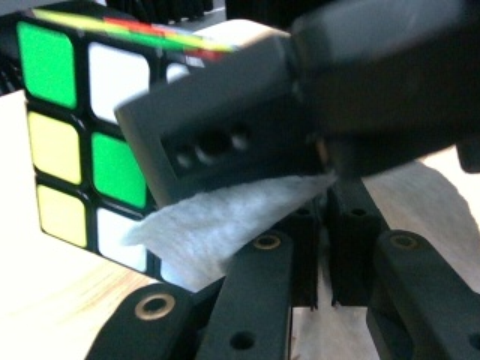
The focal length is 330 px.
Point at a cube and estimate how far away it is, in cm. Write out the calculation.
Position in the image: (65, 141)
Edges: (52, 117), (57, 177)
Size in the image = √((57 − 52)² + (177 − 117)²) = 60 px
Physical size ≈ 1.3 cm
Distance from the camera = focal length × physical size ÷ size in the image = 330 × 1.3 ÷ 60 = 7.2 cm
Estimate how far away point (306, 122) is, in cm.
4.0
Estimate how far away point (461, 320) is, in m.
0.054
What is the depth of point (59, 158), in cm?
6.9
